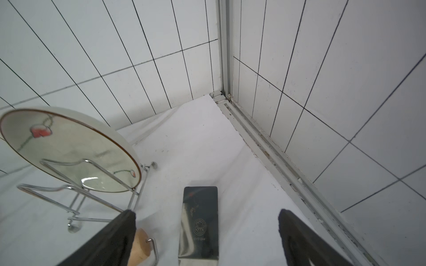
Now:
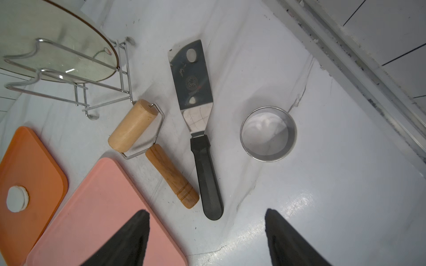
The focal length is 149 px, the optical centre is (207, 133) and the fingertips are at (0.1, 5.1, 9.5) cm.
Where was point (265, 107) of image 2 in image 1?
out of view
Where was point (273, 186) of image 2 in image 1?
out of view
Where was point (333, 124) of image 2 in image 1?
out of view
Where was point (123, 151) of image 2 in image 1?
out of view
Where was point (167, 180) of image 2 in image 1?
out of view
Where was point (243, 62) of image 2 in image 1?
[254, 221]
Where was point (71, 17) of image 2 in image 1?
[118, 147]
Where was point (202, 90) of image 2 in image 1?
[209, 240]
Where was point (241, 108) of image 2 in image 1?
out of view
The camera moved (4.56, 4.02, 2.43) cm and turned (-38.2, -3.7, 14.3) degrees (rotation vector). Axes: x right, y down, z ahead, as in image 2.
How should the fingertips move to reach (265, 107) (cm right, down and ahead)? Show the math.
In image 1: out of view, so can't triangulate
Depth by eye ≈ 19.8 cm
Right of the camera ≈ 7.7 cm
Down from the camera ≈ -3.2 cm
Offset = (right, down, depth) - fingertips = (7.7, -3.2, 19.8) - (0.1, 5.1, 9.5) = (7.6, -8.3, 10.3) cm
Between the fingers? no
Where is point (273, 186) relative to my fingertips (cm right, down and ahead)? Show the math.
In image 1: out of view, so can't triangulate
Depth by eye ≈ 22.5 cm
Right of the camera ≈ 10.0 cm
Down from the camera ≈ 7.6 cm
Offset = (right, down, depth) - fingertips = (10.0, 7.6, 22.5) - (0.1, 5.1, 9.5) = (9.9, 2.5, 13.0) cm
Between the fingers? no
